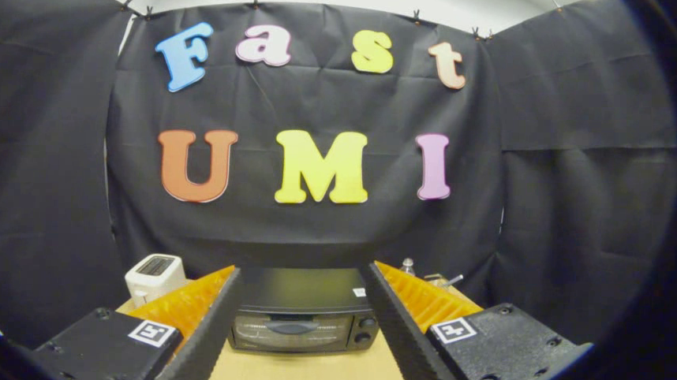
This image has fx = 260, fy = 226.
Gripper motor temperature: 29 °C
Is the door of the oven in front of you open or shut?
The oven door is shut.
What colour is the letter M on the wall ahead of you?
Yellow
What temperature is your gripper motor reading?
29 °C
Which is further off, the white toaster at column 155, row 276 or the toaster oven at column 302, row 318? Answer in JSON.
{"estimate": "white toaster"}
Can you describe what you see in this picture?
A gripper with two fingers reaches towards an oven on a table, with a small white appliance to its left and colourful letters spelling "Fast UMI" on a dark cloth backdrop.
